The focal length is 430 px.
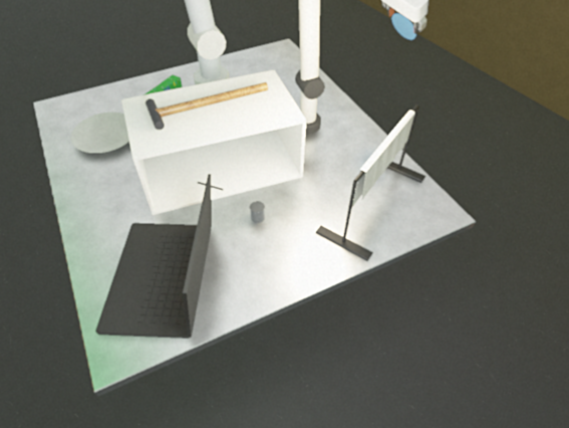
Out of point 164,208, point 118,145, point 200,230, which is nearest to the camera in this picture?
point 200,230

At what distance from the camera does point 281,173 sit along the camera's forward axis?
1311 mm

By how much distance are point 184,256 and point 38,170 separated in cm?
193.2

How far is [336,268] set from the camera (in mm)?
1100

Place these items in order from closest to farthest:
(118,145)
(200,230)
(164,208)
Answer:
(200,230) < (164,208) < (118,145)

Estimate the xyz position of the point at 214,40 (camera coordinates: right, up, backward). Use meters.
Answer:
(-0.240, 0.590, -1.466)

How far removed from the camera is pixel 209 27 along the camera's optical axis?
1.444m

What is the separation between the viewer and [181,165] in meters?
1.329

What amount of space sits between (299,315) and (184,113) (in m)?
1.139

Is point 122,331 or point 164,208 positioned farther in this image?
point 164,208

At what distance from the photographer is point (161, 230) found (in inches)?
45.58

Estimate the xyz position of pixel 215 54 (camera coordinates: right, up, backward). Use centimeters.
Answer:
(-24.3, 55.7, -150.4)

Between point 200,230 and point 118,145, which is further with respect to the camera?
point 118,145

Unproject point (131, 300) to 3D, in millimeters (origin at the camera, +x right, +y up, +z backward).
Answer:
(-363, -206, -1020)

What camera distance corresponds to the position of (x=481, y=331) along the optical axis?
192.9cm

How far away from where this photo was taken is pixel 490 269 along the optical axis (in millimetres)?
2138

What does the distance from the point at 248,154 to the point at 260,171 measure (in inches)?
3.44

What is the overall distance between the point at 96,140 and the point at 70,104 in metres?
0.249

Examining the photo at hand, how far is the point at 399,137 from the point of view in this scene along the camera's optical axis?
1108 millimetres

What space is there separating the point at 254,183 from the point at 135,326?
0.523 meters

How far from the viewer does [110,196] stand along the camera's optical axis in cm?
125.3

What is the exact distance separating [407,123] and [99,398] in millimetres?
1560
